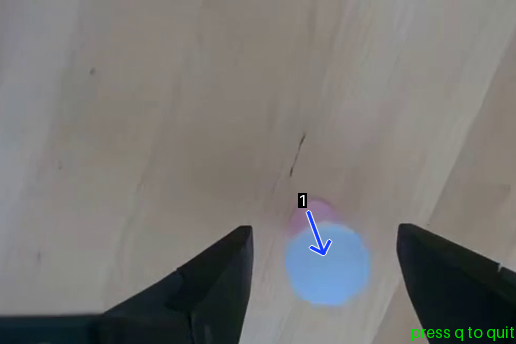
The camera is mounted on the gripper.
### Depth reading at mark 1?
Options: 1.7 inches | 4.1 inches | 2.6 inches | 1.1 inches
4.1 inches

